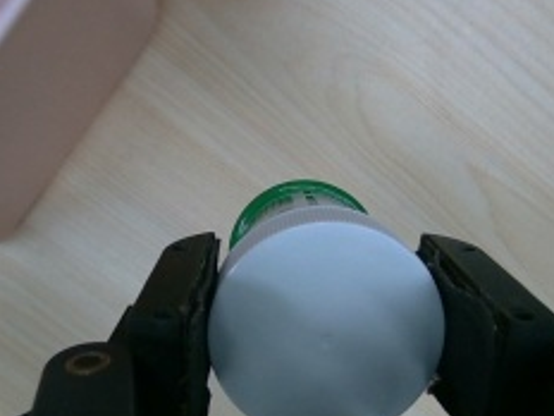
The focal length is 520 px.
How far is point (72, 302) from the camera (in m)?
0.254
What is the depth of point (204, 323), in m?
0.083
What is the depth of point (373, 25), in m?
0.235
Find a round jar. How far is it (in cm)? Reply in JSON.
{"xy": [321, 312], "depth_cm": 8.0}
